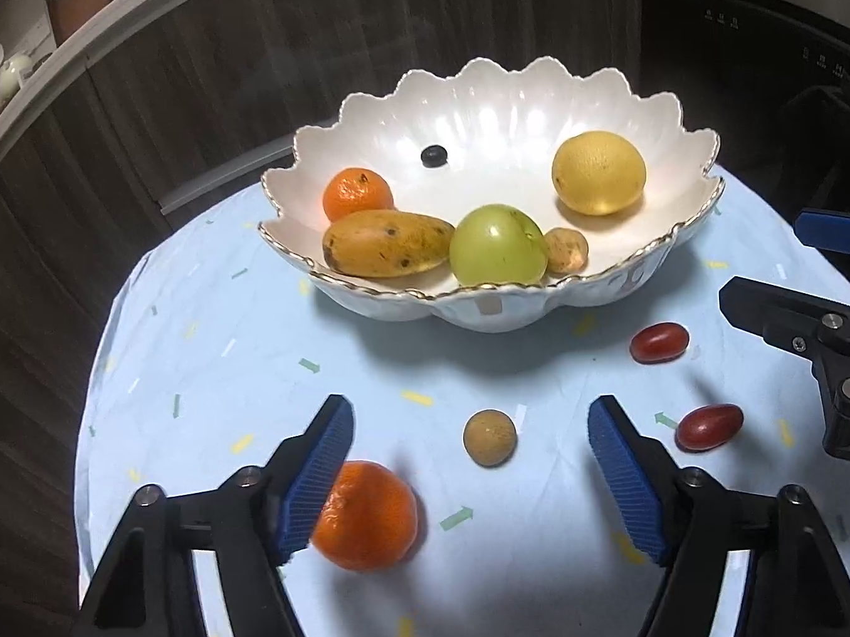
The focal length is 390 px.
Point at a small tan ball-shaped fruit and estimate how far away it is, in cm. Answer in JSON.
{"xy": [489, 431], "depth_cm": 14.7}
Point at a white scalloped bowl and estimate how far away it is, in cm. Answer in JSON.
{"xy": [499, 123], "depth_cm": 31.0}
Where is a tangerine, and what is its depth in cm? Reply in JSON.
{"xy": [367, 525], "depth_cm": 11.4}
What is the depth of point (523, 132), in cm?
30.6
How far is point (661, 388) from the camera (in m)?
0.16
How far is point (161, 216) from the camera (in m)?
0.55
